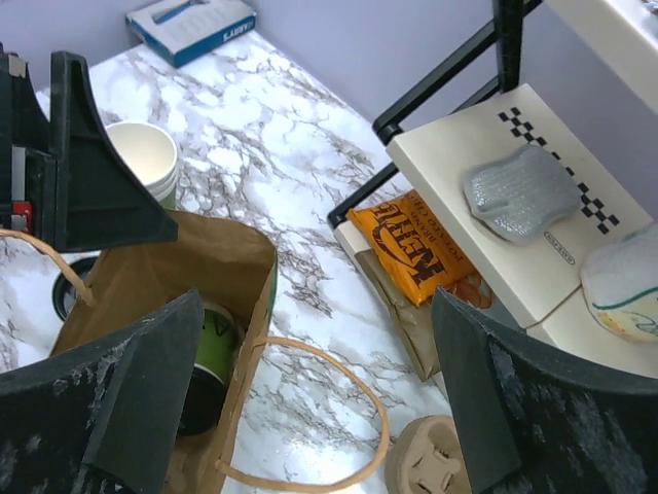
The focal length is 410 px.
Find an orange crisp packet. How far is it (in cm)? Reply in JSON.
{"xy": [416, 251], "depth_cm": 55.2}
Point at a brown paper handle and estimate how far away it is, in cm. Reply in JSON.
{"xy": [85, 292], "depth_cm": 26.2}
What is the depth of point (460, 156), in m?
0.432
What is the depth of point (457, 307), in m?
0.125
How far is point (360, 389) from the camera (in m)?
0.533
